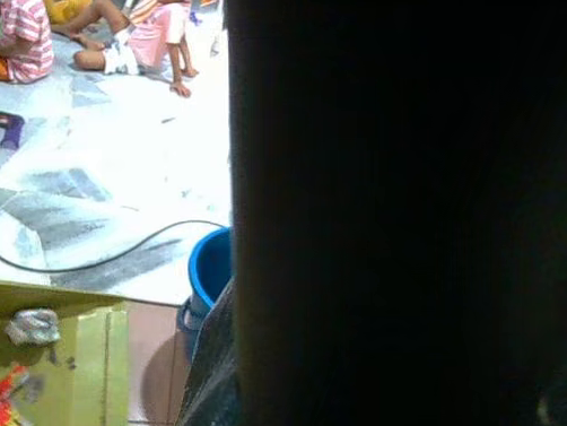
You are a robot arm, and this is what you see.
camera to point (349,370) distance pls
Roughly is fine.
7cm
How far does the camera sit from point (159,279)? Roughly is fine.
112cm
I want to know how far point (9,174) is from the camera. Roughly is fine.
123cm
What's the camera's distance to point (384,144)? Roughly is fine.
6cm
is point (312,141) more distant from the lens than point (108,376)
No
